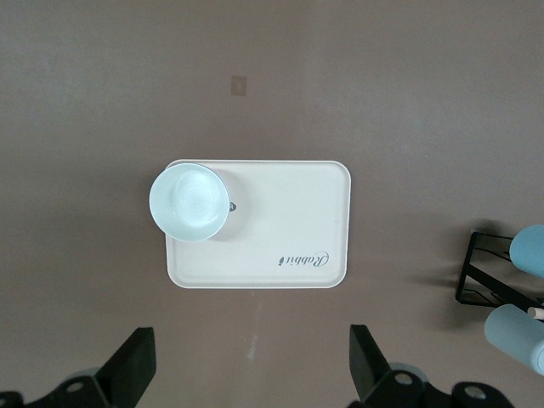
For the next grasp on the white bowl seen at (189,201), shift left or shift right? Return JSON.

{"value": "left"}

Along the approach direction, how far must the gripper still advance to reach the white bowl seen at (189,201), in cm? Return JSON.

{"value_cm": 37.1}

